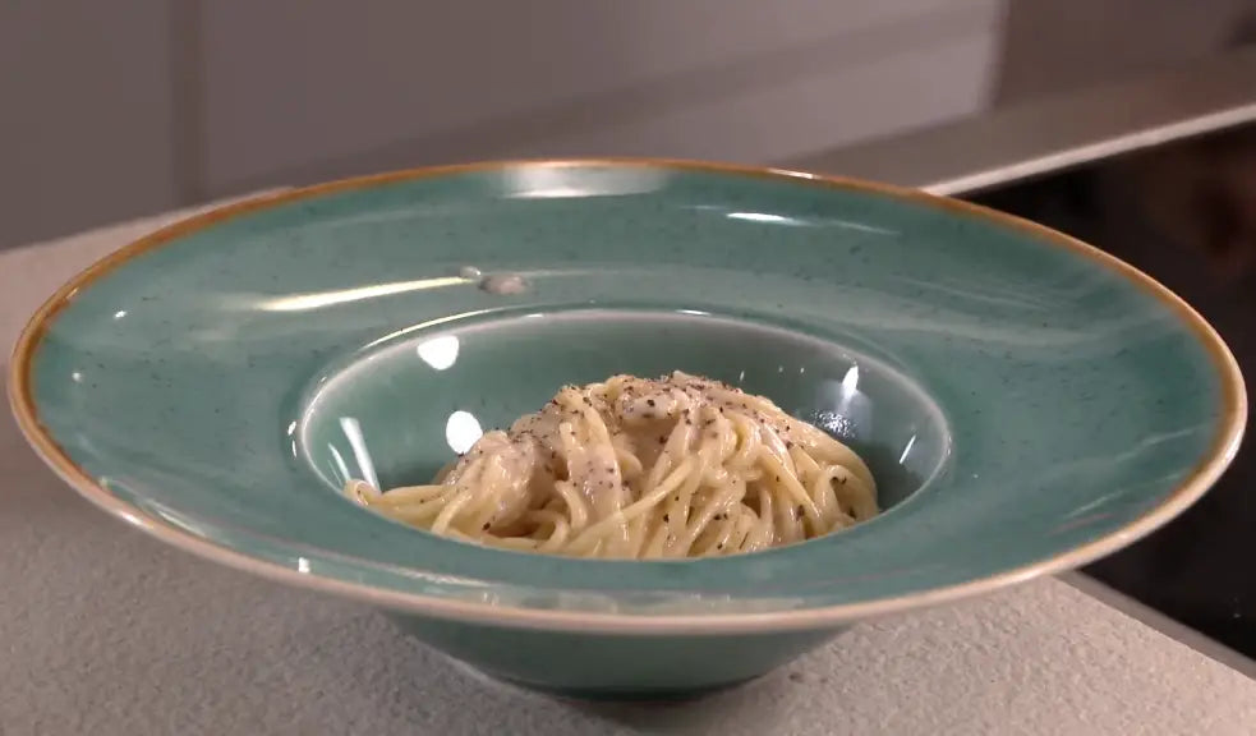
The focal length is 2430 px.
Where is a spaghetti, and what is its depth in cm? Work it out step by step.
Location: (640, 475)
Endpoints: (345, 491), (866, 468)
Size in the image = √((866 - 345)² + (491 - 468)²) = 522 px
True size ≈ 11.4 cm
Distance = focal length × true size / size in the image = 2430 × 11.4 / 522 = 53.1 cm
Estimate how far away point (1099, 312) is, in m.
0.531
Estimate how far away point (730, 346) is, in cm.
56.8
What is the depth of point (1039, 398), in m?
0.508
